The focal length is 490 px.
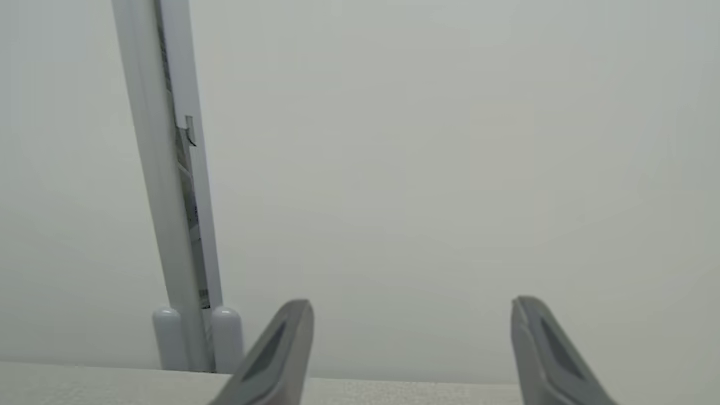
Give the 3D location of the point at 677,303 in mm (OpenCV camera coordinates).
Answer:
(345, 108, 497)

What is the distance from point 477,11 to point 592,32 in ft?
0.330

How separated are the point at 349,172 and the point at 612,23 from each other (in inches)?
10.58

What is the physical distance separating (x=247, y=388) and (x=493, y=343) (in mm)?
507

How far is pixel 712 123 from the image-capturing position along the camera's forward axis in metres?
0.437

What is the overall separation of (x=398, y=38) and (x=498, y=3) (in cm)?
8.8

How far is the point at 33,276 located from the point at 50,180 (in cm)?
11.8

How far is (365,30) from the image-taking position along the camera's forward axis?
17.94 inches

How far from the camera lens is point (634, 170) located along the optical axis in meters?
0.460

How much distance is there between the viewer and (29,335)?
1.976 feet

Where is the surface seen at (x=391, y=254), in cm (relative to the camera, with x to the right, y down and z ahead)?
(3.5, 5.6, 52.3)

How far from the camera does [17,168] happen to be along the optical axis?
1.742ft

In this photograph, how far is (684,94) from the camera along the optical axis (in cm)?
43.3

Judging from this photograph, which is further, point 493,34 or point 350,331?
point 350,331

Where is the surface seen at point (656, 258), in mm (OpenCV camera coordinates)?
(308, 57, 484)

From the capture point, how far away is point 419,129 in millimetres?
478

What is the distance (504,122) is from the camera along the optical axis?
0.464 m

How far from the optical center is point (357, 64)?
47.1 centimetres

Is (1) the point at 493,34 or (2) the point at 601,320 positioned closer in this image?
(1) the point at 493,34

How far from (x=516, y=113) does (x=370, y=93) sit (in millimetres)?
136

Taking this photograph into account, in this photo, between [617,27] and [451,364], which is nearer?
[617,27]
